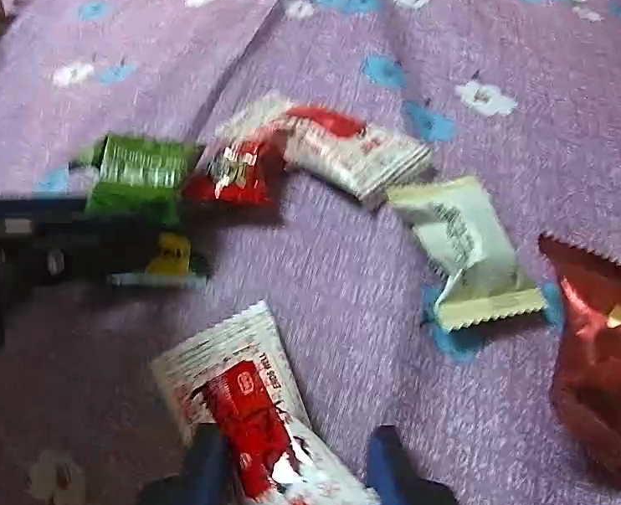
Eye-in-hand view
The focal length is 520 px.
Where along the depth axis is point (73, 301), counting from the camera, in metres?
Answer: roughly 0.159 m
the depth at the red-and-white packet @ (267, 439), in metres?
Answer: roughly 0.122 m
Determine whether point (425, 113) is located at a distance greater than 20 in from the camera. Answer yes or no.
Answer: no
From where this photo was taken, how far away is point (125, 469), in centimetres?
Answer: roughly 12.3 cm
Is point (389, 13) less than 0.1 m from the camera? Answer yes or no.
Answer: no
